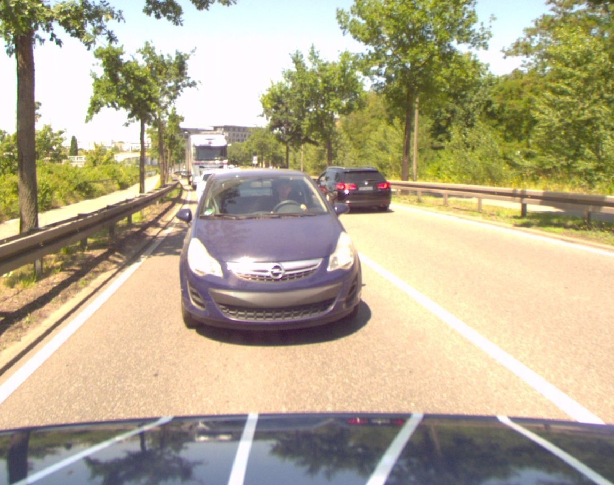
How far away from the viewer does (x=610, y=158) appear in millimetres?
21737

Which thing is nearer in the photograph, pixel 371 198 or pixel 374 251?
pixel 374 251

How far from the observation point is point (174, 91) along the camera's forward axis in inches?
1119

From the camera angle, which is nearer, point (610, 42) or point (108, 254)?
point (108, 254)

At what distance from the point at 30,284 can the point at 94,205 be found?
1428cm

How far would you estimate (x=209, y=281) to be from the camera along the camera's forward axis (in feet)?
13.0

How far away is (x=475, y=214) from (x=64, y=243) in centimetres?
1084

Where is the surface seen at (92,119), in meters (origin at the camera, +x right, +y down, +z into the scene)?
(-7.67, -4.32, 16.04)

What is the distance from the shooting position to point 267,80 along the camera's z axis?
41950mm

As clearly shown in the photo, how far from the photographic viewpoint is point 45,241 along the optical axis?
5.95 m

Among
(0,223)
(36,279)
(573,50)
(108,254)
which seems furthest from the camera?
(573,50)

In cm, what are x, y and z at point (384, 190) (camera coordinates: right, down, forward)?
(198, -144, 1317)

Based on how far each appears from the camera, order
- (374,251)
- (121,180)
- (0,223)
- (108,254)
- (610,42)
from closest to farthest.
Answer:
(108,254) < (374,251) < (0,223) < (610,42) < (121,180)

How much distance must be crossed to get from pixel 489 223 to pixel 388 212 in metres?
2.53

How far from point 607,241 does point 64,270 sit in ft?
29.8

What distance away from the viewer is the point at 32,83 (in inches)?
269

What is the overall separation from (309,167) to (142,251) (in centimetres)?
5202

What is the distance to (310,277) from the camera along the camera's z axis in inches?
166

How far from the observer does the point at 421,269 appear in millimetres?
7632

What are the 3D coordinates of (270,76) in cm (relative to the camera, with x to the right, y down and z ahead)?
(-348, -1509, 4234)

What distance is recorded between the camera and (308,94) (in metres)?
29.5

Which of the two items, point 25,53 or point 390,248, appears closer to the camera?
point 25,53

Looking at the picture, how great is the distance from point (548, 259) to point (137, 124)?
49.9ft
